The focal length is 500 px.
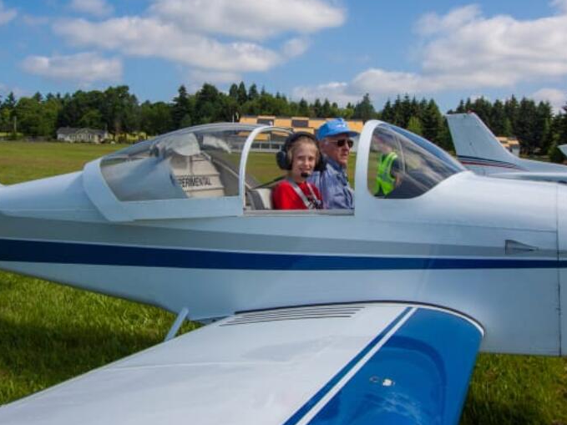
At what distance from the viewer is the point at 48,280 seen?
391 centimetres

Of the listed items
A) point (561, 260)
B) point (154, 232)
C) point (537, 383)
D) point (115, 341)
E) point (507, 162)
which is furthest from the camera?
point (507, 162)

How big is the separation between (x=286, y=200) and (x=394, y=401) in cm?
155

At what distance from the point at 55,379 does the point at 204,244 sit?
5.80 ft

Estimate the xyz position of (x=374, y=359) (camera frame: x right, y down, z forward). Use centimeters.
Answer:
(36, 57, 203)

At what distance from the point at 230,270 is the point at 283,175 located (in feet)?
2.43

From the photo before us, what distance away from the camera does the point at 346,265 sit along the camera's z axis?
283 cm

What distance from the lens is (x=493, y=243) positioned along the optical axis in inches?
102

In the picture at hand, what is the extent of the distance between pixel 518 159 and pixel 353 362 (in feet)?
49.2

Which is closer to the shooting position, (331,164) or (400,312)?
(400,312)

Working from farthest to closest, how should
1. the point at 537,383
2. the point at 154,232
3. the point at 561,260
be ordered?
1. the point at 537,383
2. the point at 154,232
3. the point at 561,260

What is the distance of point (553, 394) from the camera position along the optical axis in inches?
150

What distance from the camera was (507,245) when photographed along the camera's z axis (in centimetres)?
259

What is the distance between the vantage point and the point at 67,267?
372 centimetres

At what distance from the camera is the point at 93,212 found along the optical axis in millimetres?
3535

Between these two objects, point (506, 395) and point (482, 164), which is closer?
point (506, 395)

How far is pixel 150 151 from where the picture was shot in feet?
11.3

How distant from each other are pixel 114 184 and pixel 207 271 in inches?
35.2

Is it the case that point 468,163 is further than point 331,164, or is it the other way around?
point 468,163

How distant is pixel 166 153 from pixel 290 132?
0.84 metres

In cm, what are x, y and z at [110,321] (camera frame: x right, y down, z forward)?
(-169, 106, 510)

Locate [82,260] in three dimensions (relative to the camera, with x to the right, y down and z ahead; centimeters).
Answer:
(-142, 33, 365)

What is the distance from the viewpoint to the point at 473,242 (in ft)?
8.61
